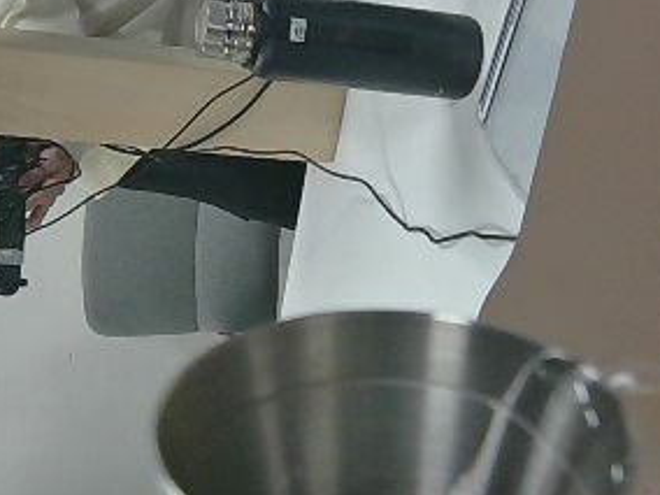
Out of the point at (17, 66) and the point at (319, 245), which is closer in? Reply in plain English.
Answer: When the point at (17, 66) and the point at (319, 245) are compared by distance to the camera, the closer is the point at (17, 66).
Out of the point at (461, 300) and the point at (77, 75), which is closer in? Reply in plain English.
Answer: When the point at (461, 300) and the point at (77, 75) are compared by distance to the camera, the closer is the point at (461, 300).
Out of the point at (424, 247) and the point at (607, 233), which is closer in? Reply in plain English.
Answer: When the point at (424, 247) and the point at (607, 233) are compared by distance to the camera, the closer is the point at (607, 233).
What's the z-distance of the point at (110, 298) from the camera? [millimetres] A rough figure will do. Reply in plain English.
Answer: The estimated depth of the point at (110, 298) from the camera is 2293mm.
Not the pixel distance, the real one: how far is the point at (319, 245) from the point at (607, 233)? [millimetres] A rough figure will do. Reply in plain English.
Answer: From the point at (319, 245) to the point at (607, 233) it is 737mm.
Checking: how far is the point at (461, 300) from the point at (17, 66)? [millimetres] A rough figure will do. Reply in plain English.
Answer: The segment joining the point at (461, 300) and the point at (17, 66) has a length of 508mm.
I need the actual distance from the point at (424, 247) to the point at (110, 298), not the on-screen one. [millimetres] A rough figure will do. Reply in plain English.
Answer: The real-world distance between the point at (424, 247) and the point at (110, 298) is approximately 1444mm.
